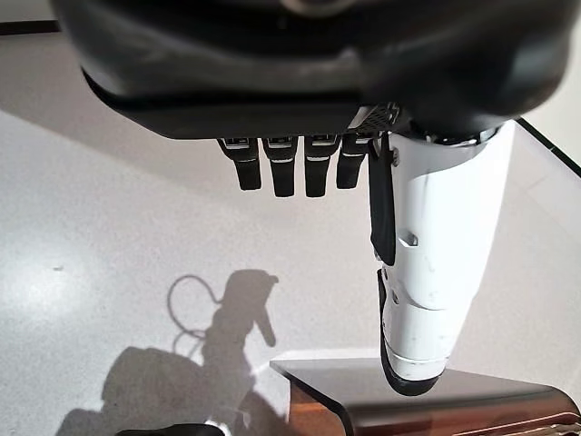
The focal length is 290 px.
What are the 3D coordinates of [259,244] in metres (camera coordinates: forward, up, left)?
(0.676, -0.071, 0.090)

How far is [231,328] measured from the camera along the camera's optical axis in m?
0.576

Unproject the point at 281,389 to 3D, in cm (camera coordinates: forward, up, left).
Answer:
(55.0, -32.7, 3.1)

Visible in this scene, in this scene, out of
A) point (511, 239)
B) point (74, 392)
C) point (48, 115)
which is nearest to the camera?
point (74, 392)

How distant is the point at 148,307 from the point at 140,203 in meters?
0.228

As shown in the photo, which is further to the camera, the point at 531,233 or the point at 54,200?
the point at 531,233

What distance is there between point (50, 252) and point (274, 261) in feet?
1.397

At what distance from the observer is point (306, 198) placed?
0.776m

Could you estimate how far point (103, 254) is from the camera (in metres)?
0.572

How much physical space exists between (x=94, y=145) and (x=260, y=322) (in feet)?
1.794

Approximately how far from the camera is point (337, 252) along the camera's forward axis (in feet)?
2.380

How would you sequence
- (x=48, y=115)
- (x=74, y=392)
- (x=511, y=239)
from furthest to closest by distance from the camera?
1. (x=511, y=239)
2. (x=48, y=115)
3. (x=74, y=392)

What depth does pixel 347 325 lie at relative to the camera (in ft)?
2.113

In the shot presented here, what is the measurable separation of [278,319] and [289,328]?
29 millimetres

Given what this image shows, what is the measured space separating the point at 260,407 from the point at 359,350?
230 millimetres

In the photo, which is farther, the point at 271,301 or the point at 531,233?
the point at 531,233

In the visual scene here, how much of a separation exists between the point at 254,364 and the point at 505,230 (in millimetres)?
867

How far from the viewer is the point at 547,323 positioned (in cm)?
80.9

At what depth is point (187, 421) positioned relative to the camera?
0.488m

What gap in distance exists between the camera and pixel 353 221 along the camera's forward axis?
0.785 metres

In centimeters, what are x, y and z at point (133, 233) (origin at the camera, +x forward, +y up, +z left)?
(60.6, -4.1, 33.8)

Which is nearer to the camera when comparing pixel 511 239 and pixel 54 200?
pixel 54 200

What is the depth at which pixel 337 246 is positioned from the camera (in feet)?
2.404
